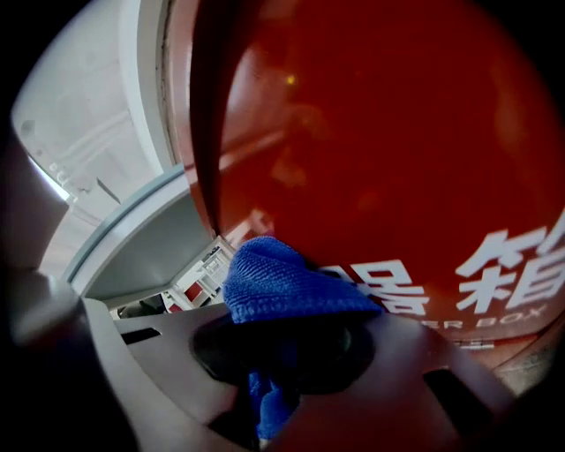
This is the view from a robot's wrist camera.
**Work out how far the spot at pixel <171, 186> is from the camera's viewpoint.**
11.5 inches

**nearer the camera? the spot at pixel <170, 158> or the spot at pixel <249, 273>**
the spot at pixel <249, 273>

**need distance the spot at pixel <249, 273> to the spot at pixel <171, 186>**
15.3 inches

